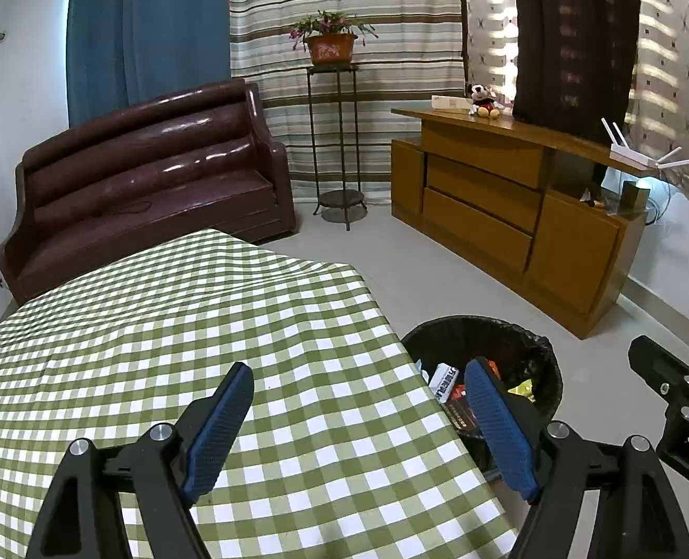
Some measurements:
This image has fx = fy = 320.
Question: Along the viewing direction, how far away is point [441, 366]? Use a full sentence.
Answer: The range from the camera to point [441, 366] is 16.9 inches.

Question: Which is closer to where the photo was taken from, point [358, 548] or point [517, 134]? Use a full sentence.
Answer: In this photo, of point [358, 548] and point [517, 134], the one closer to the camera is point [358, 548].

Question: From this vantage point, how far off is point [285, 261]? Use a full sentence.
Answer: From where the picture was taken, point [285, 261] is about 19.8 inches away.

Question: Compute the norm of the vector from point [139, 356] to point [285, 68]. Use a full sentence.
Answer: From point [139, 356] to point [285, 68] it is 85.4 inches.

Question: Depth of point [283, 537] from the viewer? Use a full sentence.
Answer: The depth of point [283, 537] is 6.2 inches.

Question: Please identify which of point [285, 68] and point [139, 356] is nearest the camera. Use a full sentence.
Answer: Comparing point [285, 68] with point [139, 356], the nearer to the camera is point [139, 356].

Question: Straight-line distance, point [283, 537] to point [285, 261]? Use a full sentence.
Answer: Going straight from point [283, 537] to point [285, 261] covers 15.8 inches.

